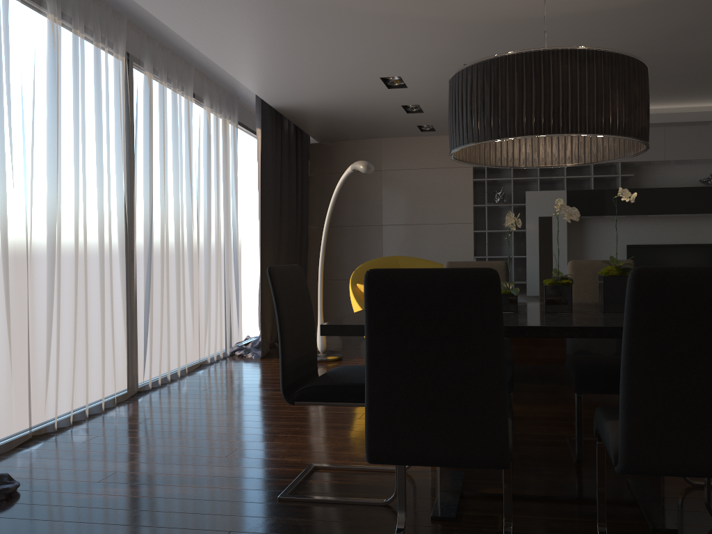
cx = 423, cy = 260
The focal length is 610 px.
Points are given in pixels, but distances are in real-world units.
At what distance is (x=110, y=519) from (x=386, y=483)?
1095 mm

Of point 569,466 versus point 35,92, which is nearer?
point 569,466

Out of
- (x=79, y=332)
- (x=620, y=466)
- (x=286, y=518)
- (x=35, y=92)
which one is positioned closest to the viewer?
(x=620, y=466)

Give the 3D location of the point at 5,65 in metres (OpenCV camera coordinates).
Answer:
(-2.15, -1.01, 3.14)

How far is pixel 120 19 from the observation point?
13.9 feet

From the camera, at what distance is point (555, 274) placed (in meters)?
2.56

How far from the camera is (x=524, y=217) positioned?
7.85 meters

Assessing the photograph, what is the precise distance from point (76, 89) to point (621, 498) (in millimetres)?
3720

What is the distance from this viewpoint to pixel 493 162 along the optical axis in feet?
9.13

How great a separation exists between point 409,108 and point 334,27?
233cm

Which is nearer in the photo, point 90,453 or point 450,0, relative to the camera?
point 90,453

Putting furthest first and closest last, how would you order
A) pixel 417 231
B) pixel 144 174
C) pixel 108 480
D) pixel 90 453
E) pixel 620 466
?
pixel 417 231, pixel 144 174, pixel 90 453, pixel 108 480, pixel 620 466

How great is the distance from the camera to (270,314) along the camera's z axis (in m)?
6.30

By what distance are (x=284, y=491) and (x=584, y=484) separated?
1.24 metres

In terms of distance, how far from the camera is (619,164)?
24.1ft

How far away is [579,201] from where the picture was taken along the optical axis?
739cm

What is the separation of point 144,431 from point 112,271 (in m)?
1.22

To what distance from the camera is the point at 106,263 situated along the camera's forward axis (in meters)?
4.07

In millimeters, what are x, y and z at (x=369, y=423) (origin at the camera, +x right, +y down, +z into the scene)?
(-152, 460, 1728)

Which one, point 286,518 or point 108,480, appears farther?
point 108,480

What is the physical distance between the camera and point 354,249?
789 centimetres

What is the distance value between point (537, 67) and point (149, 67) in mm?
3542

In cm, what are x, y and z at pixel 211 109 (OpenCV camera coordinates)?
(-203, -145, 587)
